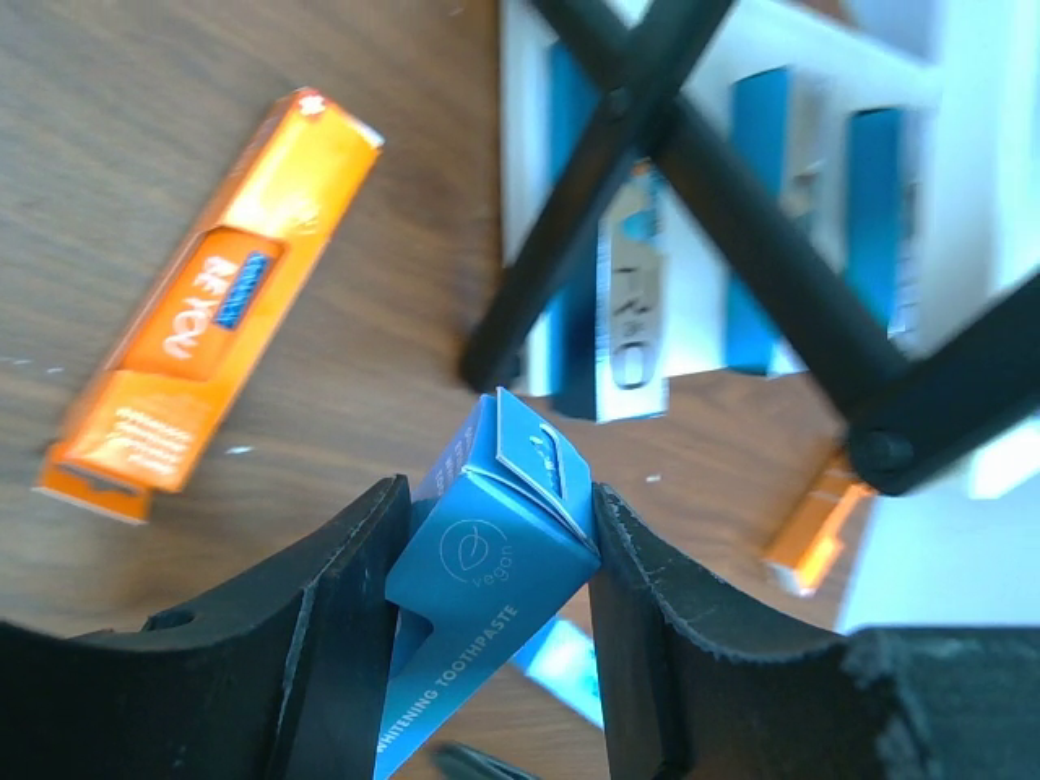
**Question:** whats closer to the camera the orange carton at x=138, y=429 or the blue toothpaste carton at x=499, y=551
**Answer:** the blue toothpaste carton

**Question:** Does the orange carton at x=138, y=429 surpass 7 centimeters in width?
**Answer:** no

**Question:** what length is the orange carton at x=138, y=429
**Answer:** ~17.4 centimeters

**Question:** What's the as-the-crow-flies distance from the blue toothpaste carton at x=499, y=551 to the orange carton at x=138, y=429?
**Answer:** ~17.1 centimeters

